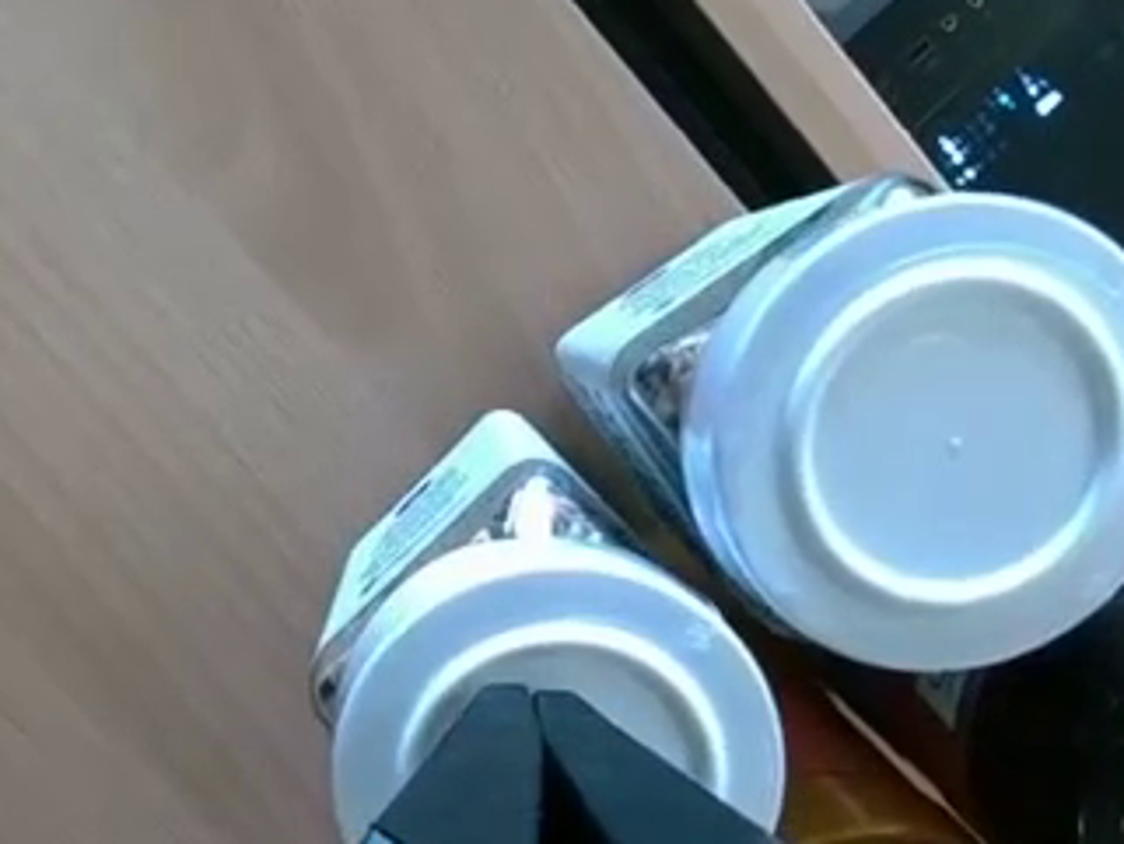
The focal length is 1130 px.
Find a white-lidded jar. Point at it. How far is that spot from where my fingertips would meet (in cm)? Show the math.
Where the fingertips would meet: pixel (538, 733), depth ≈ 10.9 cm
White-lidded jar: pixel (884, 390), depth ≈ 10.0 cm
Ahead = object depth - fingertip depth = 10.0 - 10.9 = -0.9 cm
Right of the fingertips ≈ 3.0 cm
Down from the fingertips ≈ -3.2 cm
Total distance = √(ahead² + right² + down²) = √((-0.9)² + 3.0² + (-3.2)²) = 4.5 cm
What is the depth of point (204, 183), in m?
0.200
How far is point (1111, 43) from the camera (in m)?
0.502
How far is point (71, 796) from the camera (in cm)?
22.4
